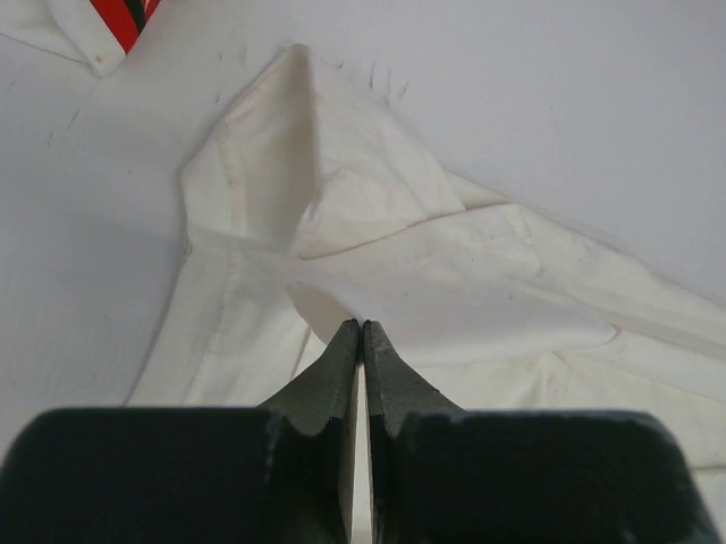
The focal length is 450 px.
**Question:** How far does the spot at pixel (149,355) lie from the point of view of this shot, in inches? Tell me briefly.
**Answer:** The spot at pixel (149,355) is at a depth of 8.0 inches.

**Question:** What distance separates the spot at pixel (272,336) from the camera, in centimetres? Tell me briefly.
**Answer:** The estimated depth of the spot at pixel (272,336) from the camera is 22.1 centimetres.

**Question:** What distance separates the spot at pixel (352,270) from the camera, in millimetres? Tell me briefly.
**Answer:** Along the camera's viewing axis, the spot at pixel (352,270) is 225 millimetres out.

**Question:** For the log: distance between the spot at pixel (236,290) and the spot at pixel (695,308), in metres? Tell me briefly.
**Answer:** The spot at pixel (236,290) and the spot at pixel (695,308) are 0.368 metres apart.

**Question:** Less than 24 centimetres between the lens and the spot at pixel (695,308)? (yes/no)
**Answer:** no

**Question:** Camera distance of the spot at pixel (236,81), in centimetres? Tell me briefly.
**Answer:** The z-distance from the camera to the spot at pixel (236,81) is 21.9 centimetres.

